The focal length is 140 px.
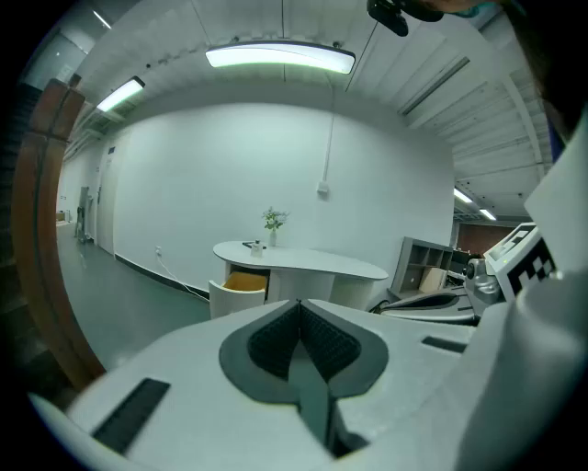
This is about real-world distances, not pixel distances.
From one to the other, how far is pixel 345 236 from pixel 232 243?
3.338 feet

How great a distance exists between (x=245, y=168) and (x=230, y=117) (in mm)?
682

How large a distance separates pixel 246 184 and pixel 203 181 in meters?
0.474

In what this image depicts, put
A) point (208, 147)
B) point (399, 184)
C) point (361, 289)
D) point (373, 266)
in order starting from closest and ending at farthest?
point (361, 289), point (373, 266), point (208, 147), point (399, 184)

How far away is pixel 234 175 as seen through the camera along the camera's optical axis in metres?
1.214

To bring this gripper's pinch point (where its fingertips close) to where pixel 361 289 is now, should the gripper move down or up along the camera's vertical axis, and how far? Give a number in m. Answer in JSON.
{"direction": "down", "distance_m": 0.324}

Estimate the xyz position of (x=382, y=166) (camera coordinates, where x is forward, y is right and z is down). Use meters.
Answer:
(1.267, 0.925, -0.724)

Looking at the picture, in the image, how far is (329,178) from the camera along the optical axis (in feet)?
4.124

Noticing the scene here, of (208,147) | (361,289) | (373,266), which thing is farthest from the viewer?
(208,147)

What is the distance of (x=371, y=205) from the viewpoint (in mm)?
1297

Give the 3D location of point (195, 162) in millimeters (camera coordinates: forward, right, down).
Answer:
(1181, -1066, -750)

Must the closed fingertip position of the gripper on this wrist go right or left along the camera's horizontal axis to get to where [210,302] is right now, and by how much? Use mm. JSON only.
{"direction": "left", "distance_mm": 401}

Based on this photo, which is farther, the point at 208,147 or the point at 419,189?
the point at 419,189

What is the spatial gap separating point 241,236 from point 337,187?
3.401 ft

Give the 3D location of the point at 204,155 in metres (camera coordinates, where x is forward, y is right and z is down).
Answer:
(1.180, -0.956, -0.807)

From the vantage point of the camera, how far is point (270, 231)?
1270mm

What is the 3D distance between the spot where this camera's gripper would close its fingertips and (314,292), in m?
1.314

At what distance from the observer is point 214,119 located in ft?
3.766

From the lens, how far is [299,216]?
1276mm

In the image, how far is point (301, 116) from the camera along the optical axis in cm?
119.0

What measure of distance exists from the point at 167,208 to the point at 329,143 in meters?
1.866

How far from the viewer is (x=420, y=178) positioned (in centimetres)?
129.8

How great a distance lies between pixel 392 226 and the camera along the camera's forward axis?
1.329 m

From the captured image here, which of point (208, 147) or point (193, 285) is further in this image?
point (193, 285)

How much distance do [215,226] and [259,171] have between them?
26.92 inches

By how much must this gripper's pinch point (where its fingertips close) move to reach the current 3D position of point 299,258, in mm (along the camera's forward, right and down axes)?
(820, 16, 120)

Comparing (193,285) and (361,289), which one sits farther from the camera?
(193,285)
